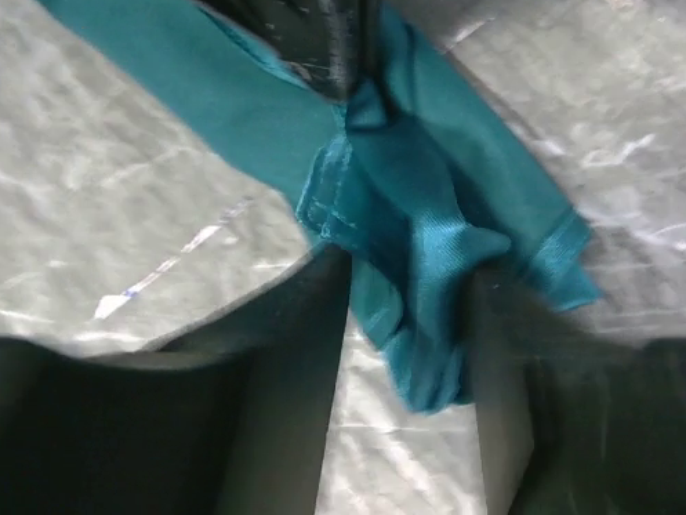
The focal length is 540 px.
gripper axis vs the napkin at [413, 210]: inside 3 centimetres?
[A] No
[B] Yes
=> B
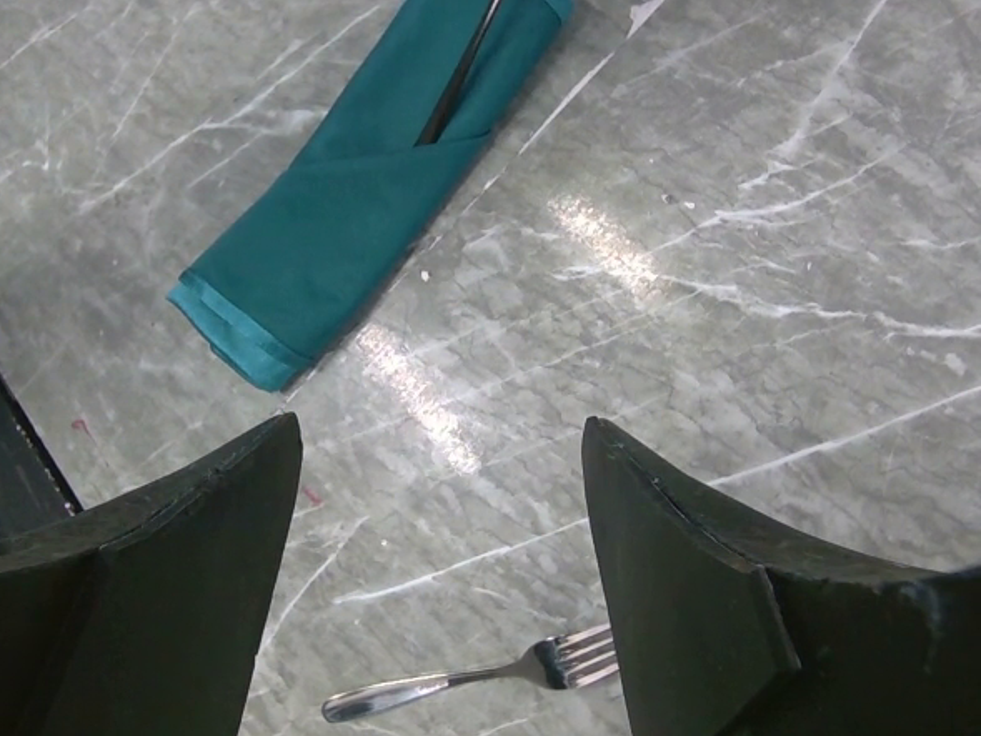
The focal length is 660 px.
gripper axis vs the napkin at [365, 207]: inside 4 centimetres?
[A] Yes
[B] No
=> B
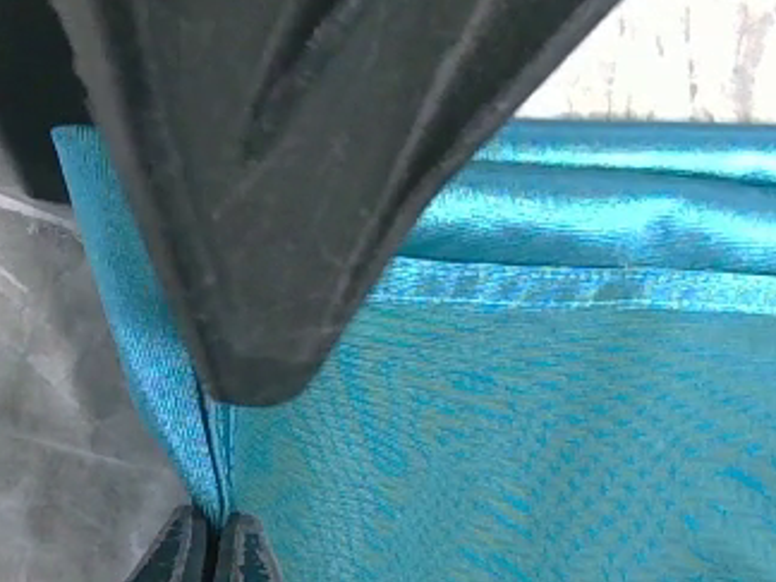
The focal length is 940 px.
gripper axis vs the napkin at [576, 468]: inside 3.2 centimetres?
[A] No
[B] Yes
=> A
